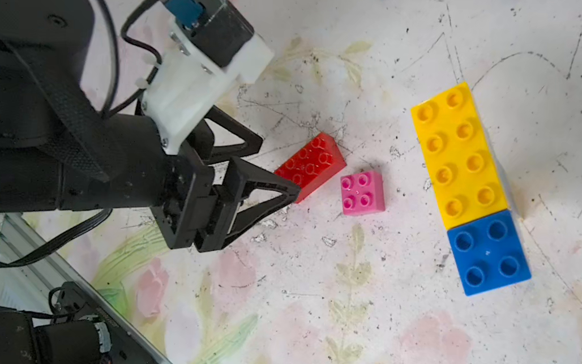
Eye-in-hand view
Roughly how far is the spot at 184,4 from the spot at 514,307 in the actual scene?
11.2 inches.
Which one is deeper in the image, the spot at 159,341 or the spot at 324,192?
The spot at 159,341.
How far is the spot at 25,358 to the spot at 244,319?
8.9 inches.
Please tell me the depth of the spot at 244,319 as seen from the camera.
15.8 inches.
